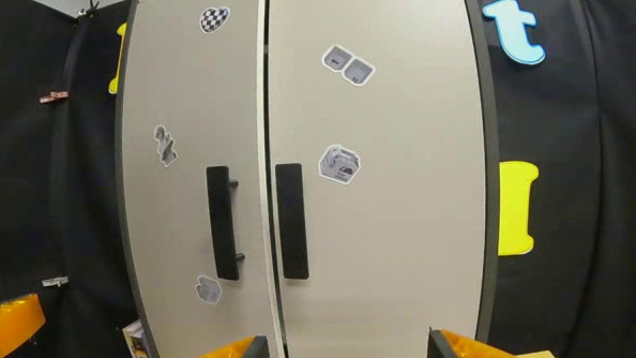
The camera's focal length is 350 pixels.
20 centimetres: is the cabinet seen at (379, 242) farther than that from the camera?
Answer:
Yes
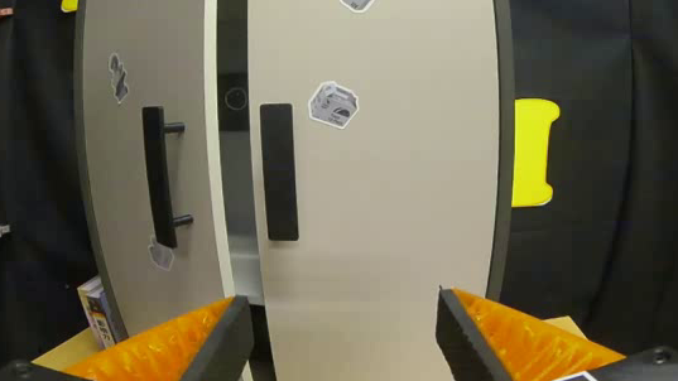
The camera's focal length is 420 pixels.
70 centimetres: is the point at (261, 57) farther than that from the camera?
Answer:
No
